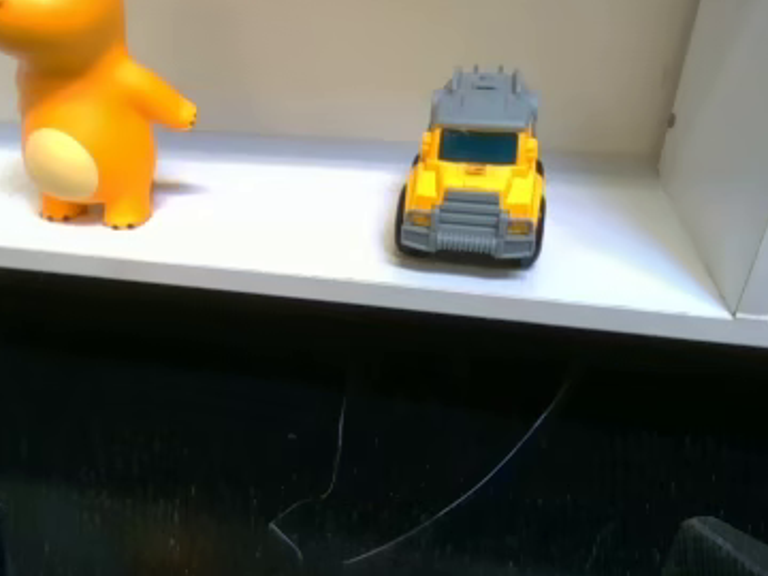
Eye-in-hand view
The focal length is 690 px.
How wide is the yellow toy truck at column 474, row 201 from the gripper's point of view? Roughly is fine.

5 centimeters

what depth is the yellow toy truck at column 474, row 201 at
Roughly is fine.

28 centimeters

